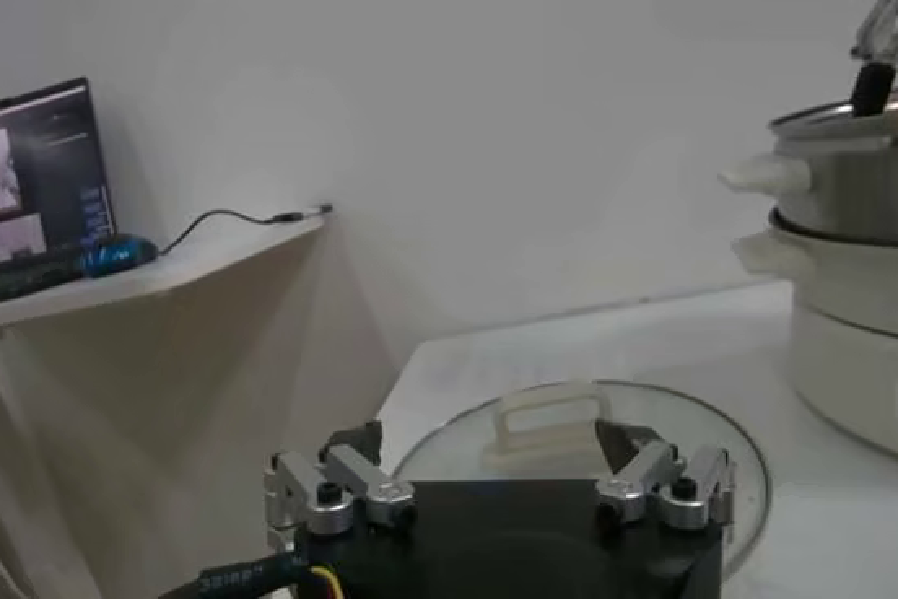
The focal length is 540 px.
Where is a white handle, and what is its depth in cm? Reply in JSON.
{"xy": [773, 174], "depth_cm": 35.3}
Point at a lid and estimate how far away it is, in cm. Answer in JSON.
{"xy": [524, 437], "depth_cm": 41.7}
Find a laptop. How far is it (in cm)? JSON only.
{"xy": [25, 210], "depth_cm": 78.2}
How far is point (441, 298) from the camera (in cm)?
77.5
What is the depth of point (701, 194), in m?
0.675
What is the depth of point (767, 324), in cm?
56.9
